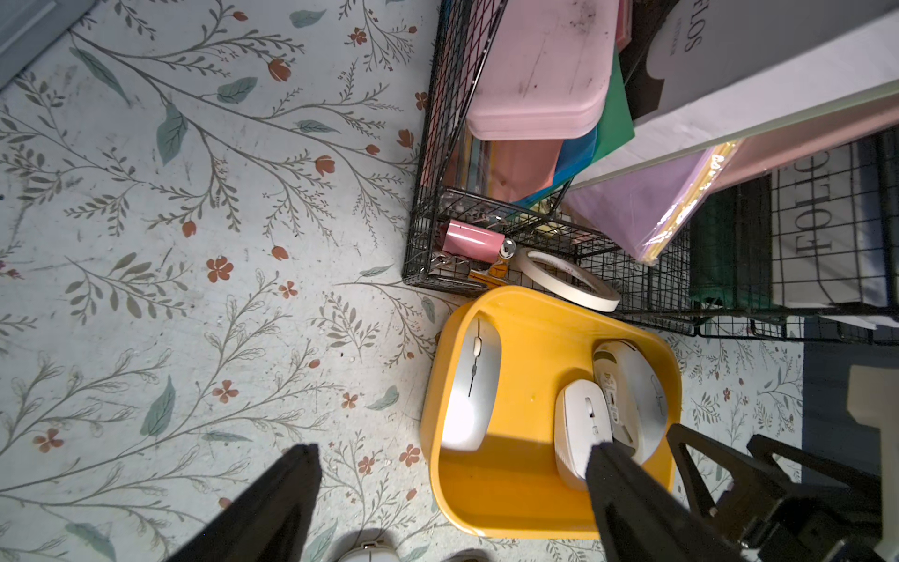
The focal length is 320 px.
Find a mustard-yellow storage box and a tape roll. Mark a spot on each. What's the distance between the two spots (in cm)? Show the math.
Mustard-yellow storage box: at (501, 492), depth ≈ 25.9 cm
Tape roll: at (604, 299), depth ≈ 24.4 cm
Gap in the image plane ≈ 16.9 cm
Depth gap = 25.9 - 24.4 = 1.5 cm
Straight-line distance = sqrt(gap in the image plane^2 + depth gap^2) = sqrt(16.9^2 + 1.5^2) = 17.0 cm
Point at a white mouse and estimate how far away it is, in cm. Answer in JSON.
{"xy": [472, 396], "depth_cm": 25.4}
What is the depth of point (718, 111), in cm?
15.6
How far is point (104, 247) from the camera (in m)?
0.201
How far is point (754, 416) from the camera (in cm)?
45.6
